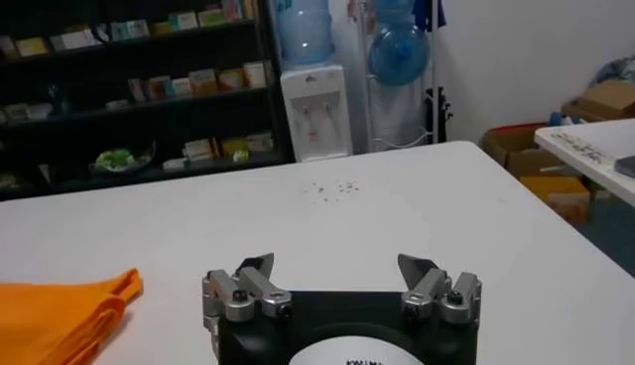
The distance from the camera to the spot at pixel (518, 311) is 32 centimetres.
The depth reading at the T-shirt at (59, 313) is 39 centimetres.
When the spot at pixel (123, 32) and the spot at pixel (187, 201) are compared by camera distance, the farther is the spot at pixel (123, 32).
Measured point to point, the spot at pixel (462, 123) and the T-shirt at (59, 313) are 207 centimetres apart.
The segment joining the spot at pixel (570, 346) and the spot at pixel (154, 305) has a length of 45 centimetres.
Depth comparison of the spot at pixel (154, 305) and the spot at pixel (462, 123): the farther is the spot at pixel (462, 123).
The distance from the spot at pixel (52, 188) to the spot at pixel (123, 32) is 103 centimetres.
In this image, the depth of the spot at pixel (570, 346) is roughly 28 centimetres.
